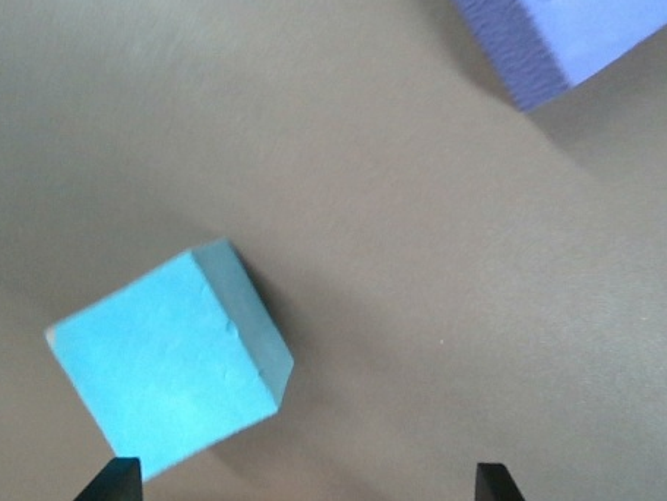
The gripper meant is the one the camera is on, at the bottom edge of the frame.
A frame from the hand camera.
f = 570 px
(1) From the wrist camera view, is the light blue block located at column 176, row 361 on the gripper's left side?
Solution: Yes.
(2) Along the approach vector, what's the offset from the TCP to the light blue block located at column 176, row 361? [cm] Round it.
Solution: Around 3 centimeters.
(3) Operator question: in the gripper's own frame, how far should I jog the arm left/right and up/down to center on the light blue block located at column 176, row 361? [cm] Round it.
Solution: 5 centimeters to the left, then 3 centimeters up.
